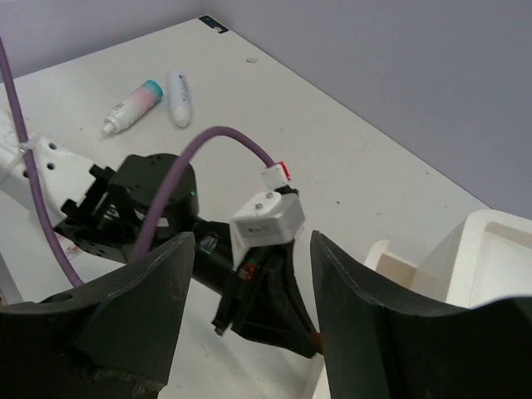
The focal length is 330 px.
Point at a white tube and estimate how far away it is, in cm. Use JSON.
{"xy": [146, 96], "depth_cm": 67.3}
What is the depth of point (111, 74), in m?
0.77
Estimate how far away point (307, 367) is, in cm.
42.6
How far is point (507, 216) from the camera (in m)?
0.27
